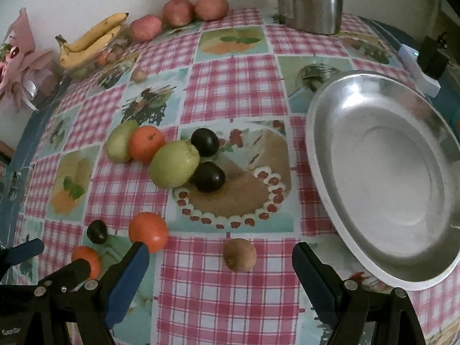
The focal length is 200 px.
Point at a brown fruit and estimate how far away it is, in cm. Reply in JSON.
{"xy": [240, 254], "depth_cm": 13.8}
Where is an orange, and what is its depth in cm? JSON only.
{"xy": [148, 228], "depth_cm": 15.5}
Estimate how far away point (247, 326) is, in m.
0.134
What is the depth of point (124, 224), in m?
0.196
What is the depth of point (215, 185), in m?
0.172
